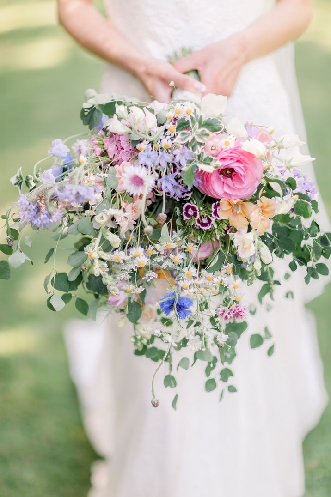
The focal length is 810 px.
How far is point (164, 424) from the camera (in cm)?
124.5
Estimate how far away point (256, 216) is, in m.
0.90
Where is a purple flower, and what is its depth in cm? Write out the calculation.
Position in the image: (38, 213)
Edges: (18, 204), (60, 221)
Apparent size = sqrt((60 - 18)**2 + (221 - 204)**2) = 45 px
Real size ~ 4.9 cm
Distance = focal length * real size / apparent size = 810 * 4.9 / 45 = 88.2 cm
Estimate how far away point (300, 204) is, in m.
0.92
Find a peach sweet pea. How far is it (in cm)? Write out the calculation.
Position in the image: (263, 215)
Edges: (256, 233), (268, 198)
Apparent size = sqrt((268 - 256)**2 + (233 - 198)**2) = 37 px
Real size ~ 4.1 cm
Distance = focal length * real size / apparent size = 810 * 4.1 / 37 = 89.8 cm
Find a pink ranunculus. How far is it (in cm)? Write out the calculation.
Position in the image: (232, 175)
Edges: (199, 189), (261, 162)
Apparent size = sqrt((261 - 199)**2 + (189 - 162)**2) = 68 px
Real size ~ 7.4 cm
Distance = focal length * real size / apparent size = 810 * 7.4 / 68 = 88.1 cm
